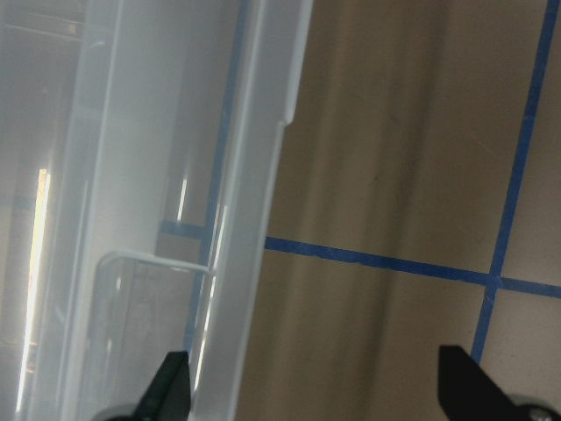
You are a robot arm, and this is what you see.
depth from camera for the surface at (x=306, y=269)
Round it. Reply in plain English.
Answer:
The image puts the surface at (x=306, y=269) at a depth of 13 inches.
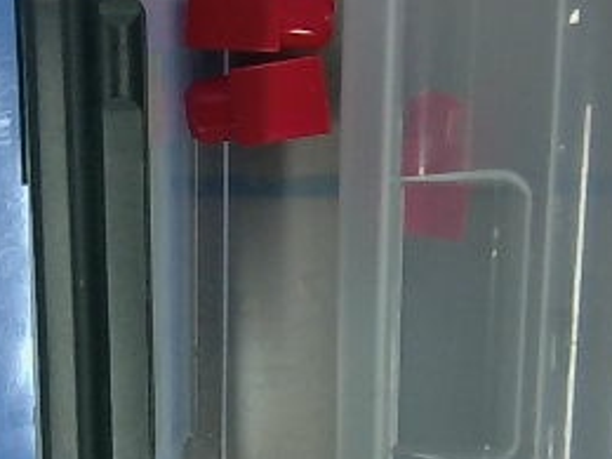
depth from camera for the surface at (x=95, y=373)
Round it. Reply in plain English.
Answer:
The image puts the surface at (x=95, y=373) at a depth of 13 inches.
